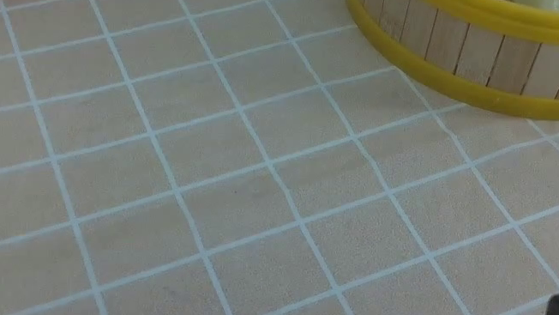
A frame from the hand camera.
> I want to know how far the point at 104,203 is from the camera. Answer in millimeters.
~363 mm
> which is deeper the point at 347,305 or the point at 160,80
the point at 160,80
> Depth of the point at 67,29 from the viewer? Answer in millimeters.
~438 mm
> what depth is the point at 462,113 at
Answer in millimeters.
~412 mm
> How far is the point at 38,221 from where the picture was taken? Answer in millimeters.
~354 mm
